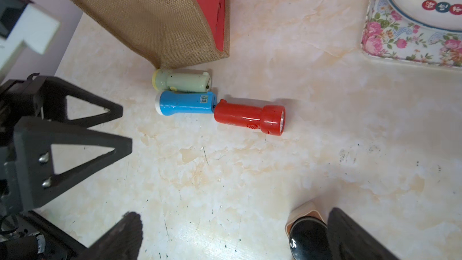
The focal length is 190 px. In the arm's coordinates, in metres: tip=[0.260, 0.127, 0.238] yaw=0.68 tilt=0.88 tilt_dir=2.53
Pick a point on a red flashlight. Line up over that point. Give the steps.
Red flashlight: at (242, 115)
Going straight down, the gripper lands at: (282, 202)
Offset right in the image ~ -0.052 m
Offset up in the image ~ 0.127 m
Image right, in the arm's axes = (cos(yaw), sin(yaw)) = (cos(0.68), sin(0.68)) = (0.778, 0.629)
Image up, in the arm's axes = (-sin(yaw), cos(yaw)) = (-0.629, 0.778)
Move = offset right * image right + offset up * image up = -0.052 * (0.778, 0.629) + 0.127 * (-0.629, 0.778) = (-0.120, 0.066) m
New position = tip + move = (0.260, 0.127) + (-0.120, 0.066) = (0.140, 0.193) m
Distance to move = sqrt((-0.120)**2 + 0.066**2) = 0.137 m
Lined up to begin with (within 0.02 m)? 0.137 >= 0.02, so no
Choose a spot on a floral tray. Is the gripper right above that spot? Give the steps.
Floral tray: at (397, 39)
Going straight down, the gripper lands at: (282, 202)
Offset right in the image ~ 0.201 m
Offset up in the image ~ 0.228 m
Image right, in the arm's axes = (cos(yaw), sin(yaw)) = (cos(0.68), sin(0.68)) = (0.778, 0.629)
Image up, in the arm's axes = (-sin(yaw), cos(yaw)) = (-0.629, 0.778)
Move = offset right * image right + offset up * image up = 0.201 * (0.778, 0.629) + 0.228 * (-0.629, 0.778) = (0.013, 0.304) m
New position = tip + move = (0.260, 0.127) + (0.013, 0.304) = (0.273, 0.431) m
Distance to move = sqrt(0.013**2 + 0.304**2) = 0.304 m
Lined up (within 0.02 m)? 0.304 >= 0.02, so no
